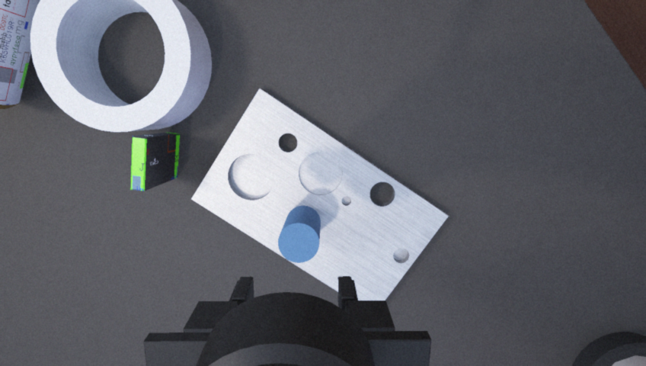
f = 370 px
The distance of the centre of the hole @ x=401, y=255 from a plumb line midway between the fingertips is 0.086 m.
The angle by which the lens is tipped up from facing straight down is 10°.
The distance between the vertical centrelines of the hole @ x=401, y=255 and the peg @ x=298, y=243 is 0.089 m.
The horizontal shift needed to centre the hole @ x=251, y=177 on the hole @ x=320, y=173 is 0.058 m.
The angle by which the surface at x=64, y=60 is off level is 90°.
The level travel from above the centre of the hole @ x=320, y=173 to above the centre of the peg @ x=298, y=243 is 0.044 m.
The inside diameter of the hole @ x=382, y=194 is 0.021 m.
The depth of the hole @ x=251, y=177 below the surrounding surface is 0.009 m.
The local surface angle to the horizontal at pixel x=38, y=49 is 0°.
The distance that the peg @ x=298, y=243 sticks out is 0.053 m.
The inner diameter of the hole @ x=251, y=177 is 0.040 m.
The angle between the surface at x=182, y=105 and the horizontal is 90°.
